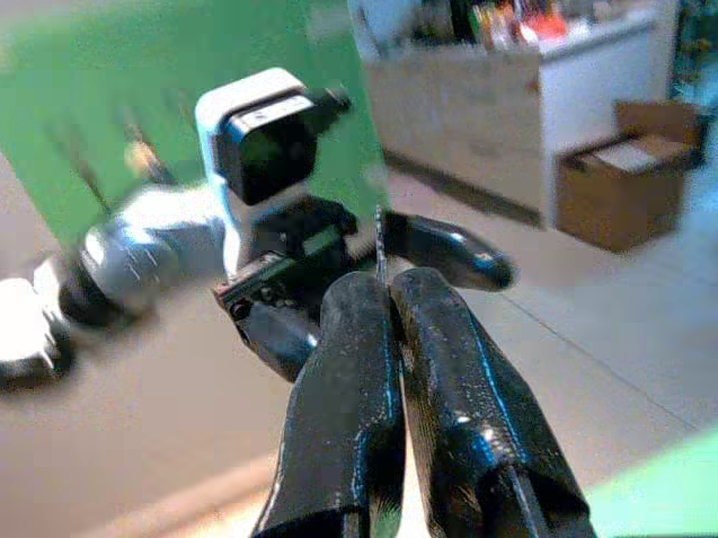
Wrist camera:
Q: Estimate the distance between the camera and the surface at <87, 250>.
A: 10.7 inches
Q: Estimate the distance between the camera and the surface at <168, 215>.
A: 10.6 inches
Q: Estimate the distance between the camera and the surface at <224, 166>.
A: 7.7 inches
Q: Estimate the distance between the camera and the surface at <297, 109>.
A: 7.5 inches
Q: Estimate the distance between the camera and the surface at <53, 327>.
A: 11.1 inches
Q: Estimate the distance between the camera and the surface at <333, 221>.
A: 8.4 inches
